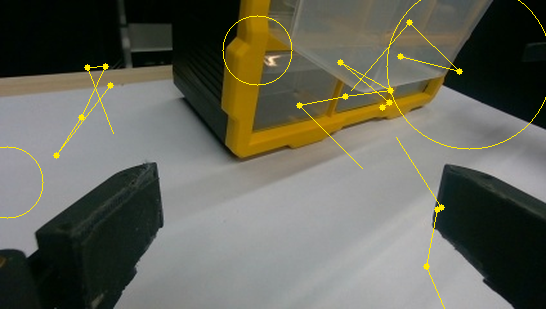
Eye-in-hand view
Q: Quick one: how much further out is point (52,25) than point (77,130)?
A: ~32 inches.
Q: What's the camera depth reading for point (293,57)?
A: ~9 inches.
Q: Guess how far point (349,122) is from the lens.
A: ~14 inches.
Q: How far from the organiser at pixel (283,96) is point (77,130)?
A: ~8 inches.
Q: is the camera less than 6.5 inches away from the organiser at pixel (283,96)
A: No.
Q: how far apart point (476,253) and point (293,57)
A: ~8 inches.
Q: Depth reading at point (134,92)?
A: ~14 inches.
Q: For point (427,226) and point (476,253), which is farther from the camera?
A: Point (427,226).
